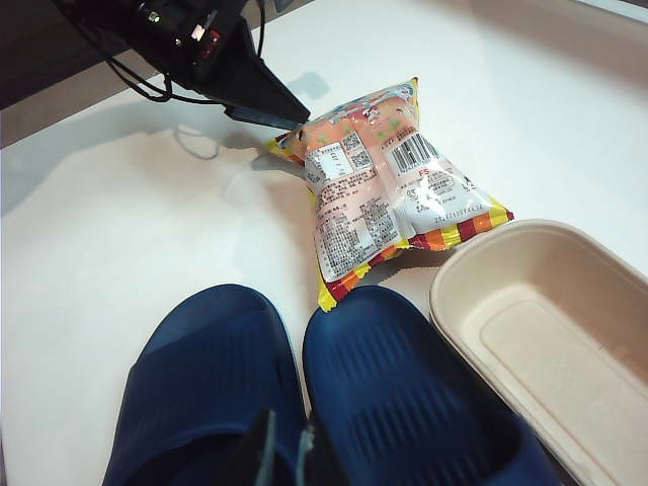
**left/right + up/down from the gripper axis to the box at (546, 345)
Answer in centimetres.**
Right: 14.3 centimetres and down: 12.8 centimetres.

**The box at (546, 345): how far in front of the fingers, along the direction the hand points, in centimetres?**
15.6 centimetres.

